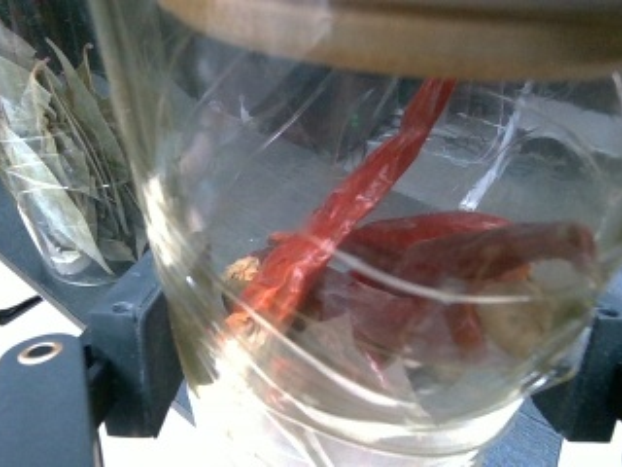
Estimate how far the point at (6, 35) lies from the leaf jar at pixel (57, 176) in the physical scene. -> 55 mm
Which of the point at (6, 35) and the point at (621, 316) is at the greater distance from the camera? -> the point at (6, 35)
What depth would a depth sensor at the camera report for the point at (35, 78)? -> 162 mm
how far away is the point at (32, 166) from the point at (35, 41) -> 50 mm
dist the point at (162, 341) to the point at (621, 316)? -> 80 mm
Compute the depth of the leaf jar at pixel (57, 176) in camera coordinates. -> 179 mm
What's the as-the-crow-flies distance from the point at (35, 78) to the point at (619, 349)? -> 200 mm
